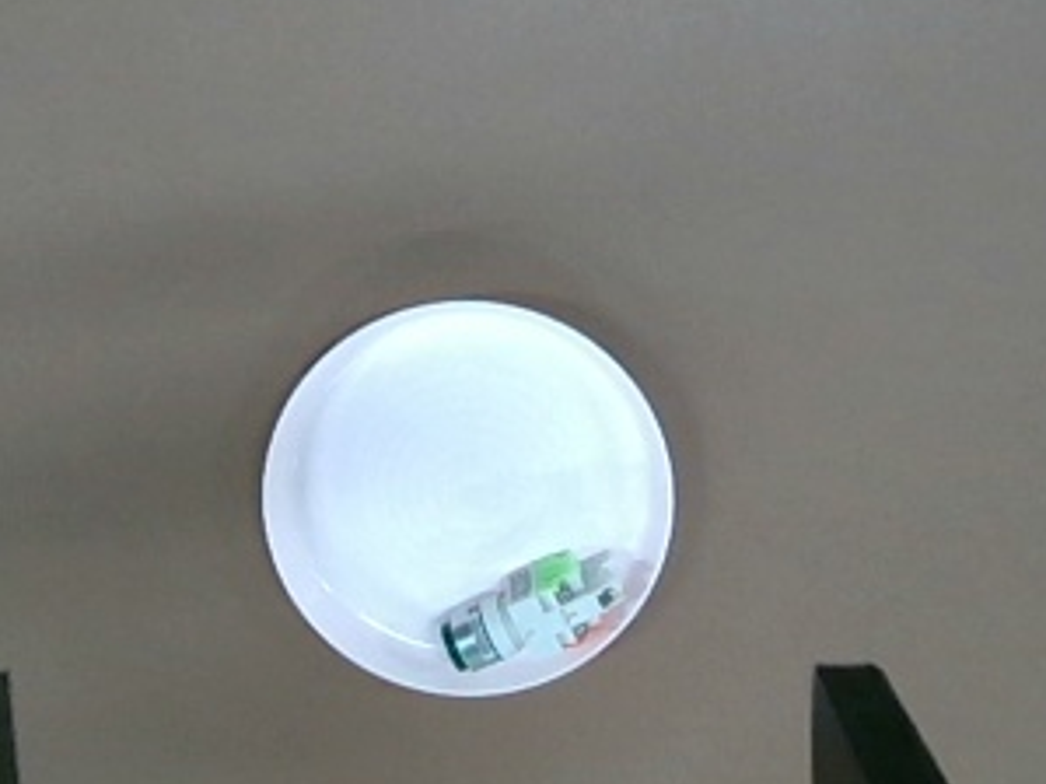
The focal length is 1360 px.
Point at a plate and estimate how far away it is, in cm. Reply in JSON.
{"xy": [470, 439], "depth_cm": 61.5}
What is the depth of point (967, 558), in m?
0.623
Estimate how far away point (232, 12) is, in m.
0.597
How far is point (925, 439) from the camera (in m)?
0.616
